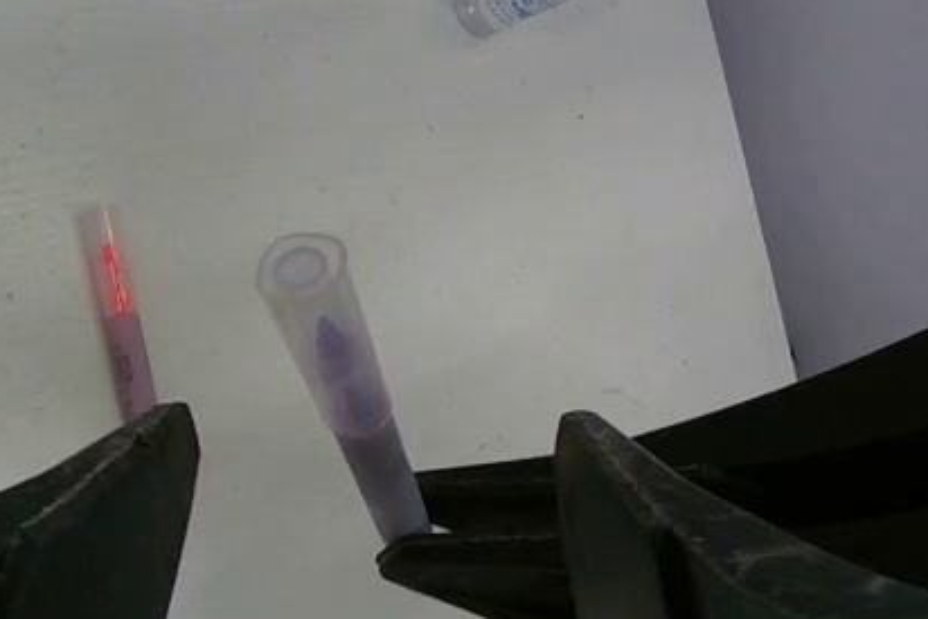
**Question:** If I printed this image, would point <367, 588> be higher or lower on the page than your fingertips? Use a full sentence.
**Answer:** Point <367, 588> is lower in the image.

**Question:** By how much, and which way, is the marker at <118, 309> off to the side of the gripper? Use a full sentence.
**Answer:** Taken left-right from the claw, the marker at <118, 309> is located 9.6 cm to the left.

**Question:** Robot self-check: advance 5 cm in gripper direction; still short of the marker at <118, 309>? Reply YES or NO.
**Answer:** YES

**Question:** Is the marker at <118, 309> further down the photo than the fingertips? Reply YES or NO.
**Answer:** NO.

